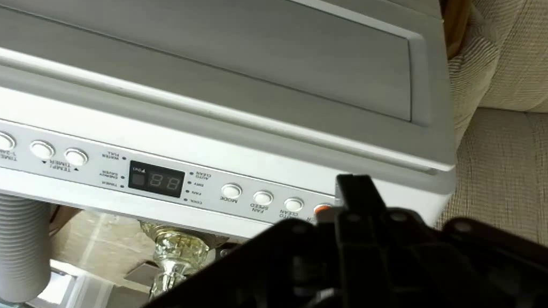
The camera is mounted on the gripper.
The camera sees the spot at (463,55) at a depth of 442 mm.
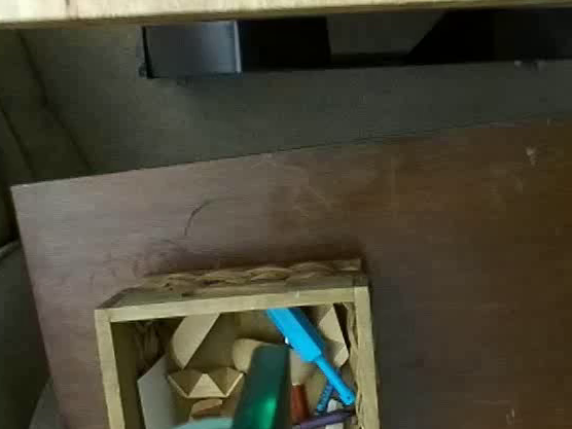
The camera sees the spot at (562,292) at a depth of 612 mm.
